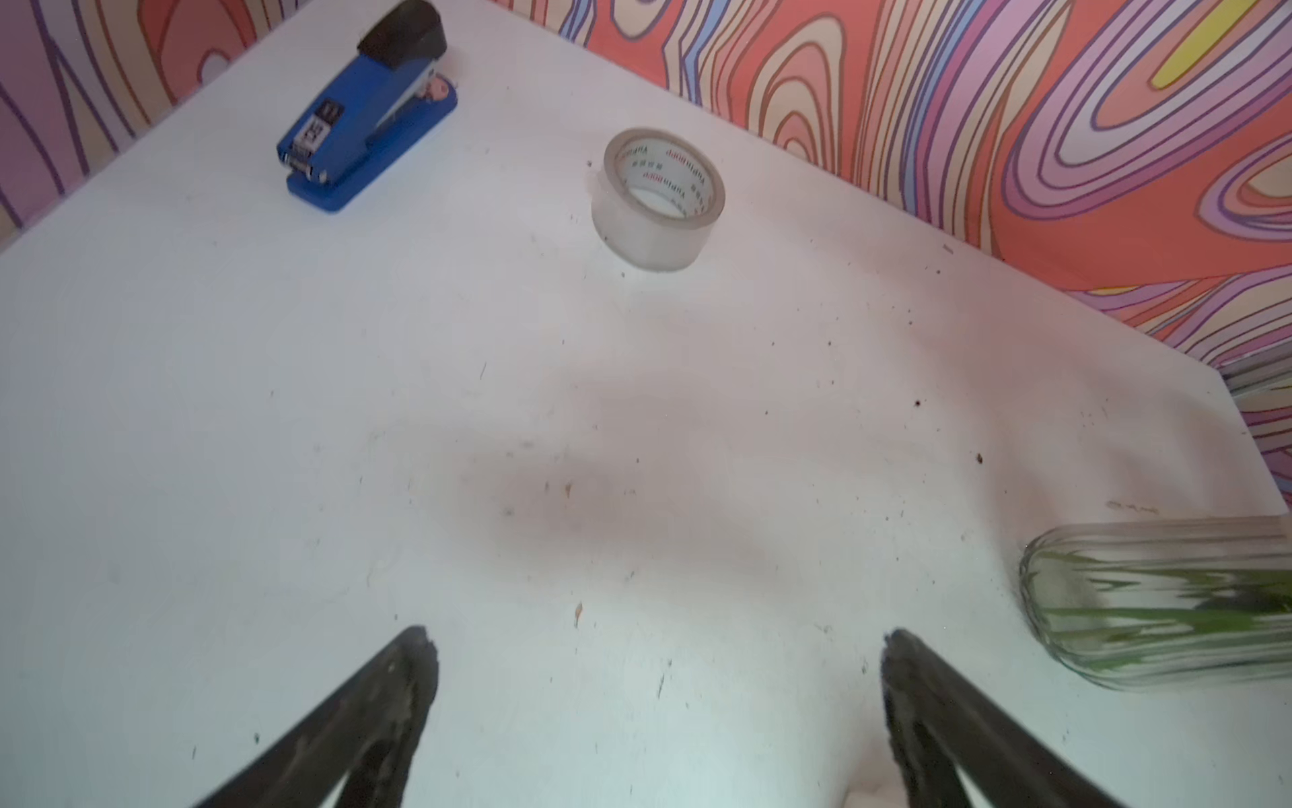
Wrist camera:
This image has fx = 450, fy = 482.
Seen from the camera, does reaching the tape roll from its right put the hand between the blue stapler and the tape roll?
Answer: No
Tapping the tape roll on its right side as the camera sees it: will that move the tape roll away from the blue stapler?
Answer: No
